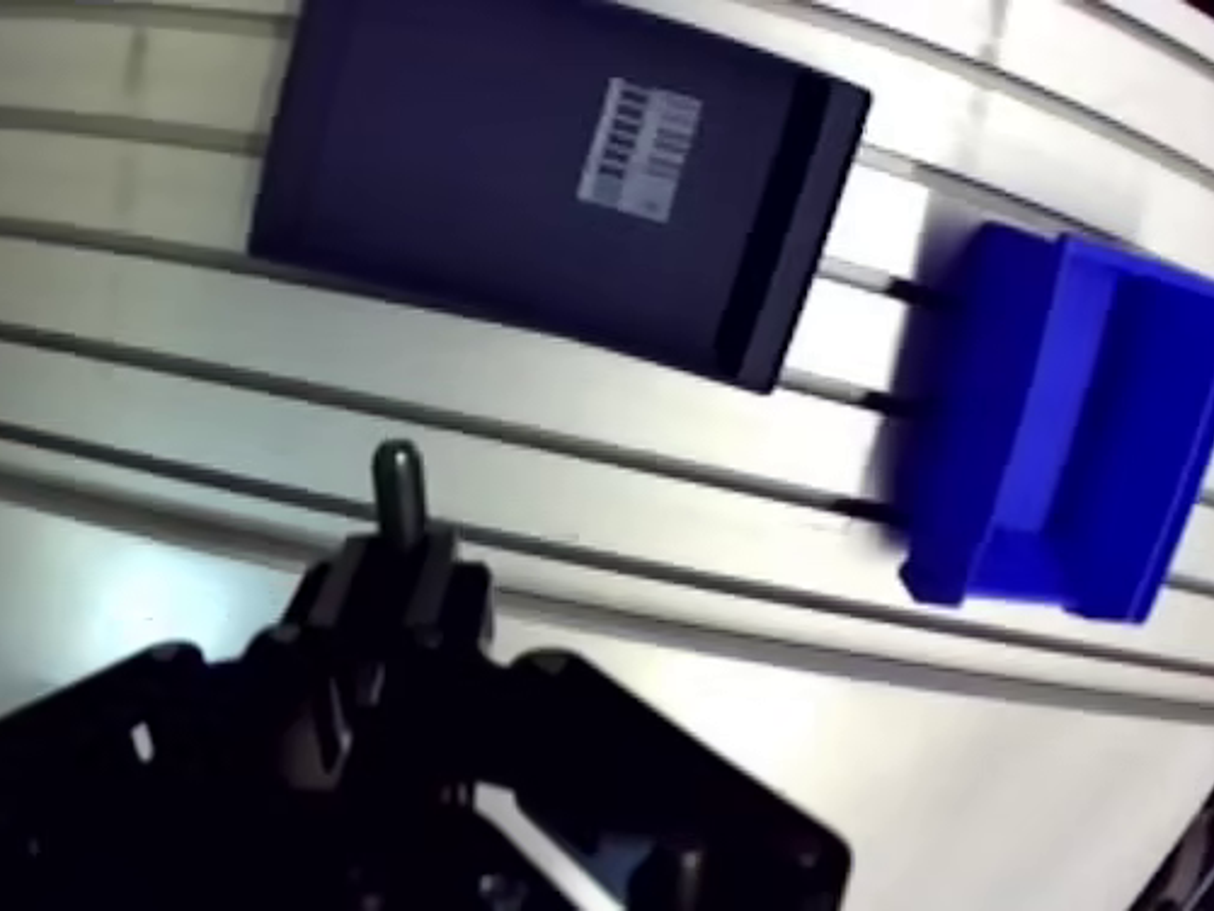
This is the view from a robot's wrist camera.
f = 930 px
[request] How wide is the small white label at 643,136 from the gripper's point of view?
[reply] Approximately 1.4 inches.
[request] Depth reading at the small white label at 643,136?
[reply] Approximately 13.3 inches.
